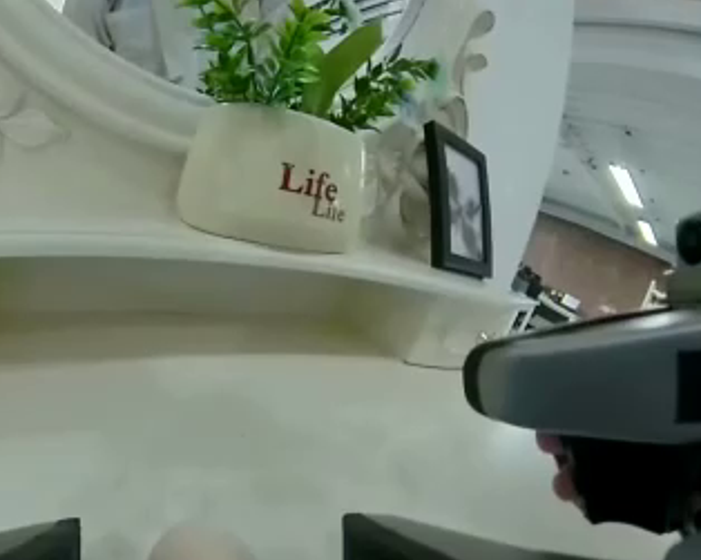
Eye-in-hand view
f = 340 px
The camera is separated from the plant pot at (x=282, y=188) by 18.8 centimetres.
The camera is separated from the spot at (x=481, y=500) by 19.4 centimetres.
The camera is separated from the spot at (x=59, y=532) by 4.4 centimetres.
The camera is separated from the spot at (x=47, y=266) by 19.2 centimetres.
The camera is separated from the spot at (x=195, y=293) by 28.5 centimetres.
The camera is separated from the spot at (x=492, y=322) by 38.7 centimetres.
